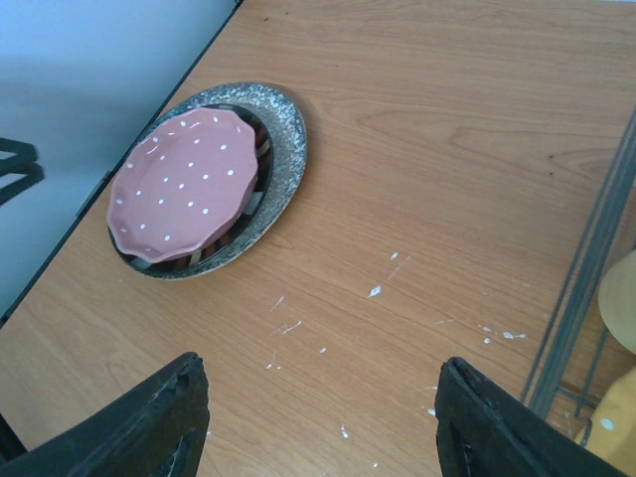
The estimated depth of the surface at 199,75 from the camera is 23.0 in.
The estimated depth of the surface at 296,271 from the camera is 15.5 in.
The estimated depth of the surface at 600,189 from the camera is 12.8 in.
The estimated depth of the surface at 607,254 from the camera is 12.0 in.
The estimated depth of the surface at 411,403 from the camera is 12.2 in.
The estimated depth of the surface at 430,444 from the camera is 11.5 in.
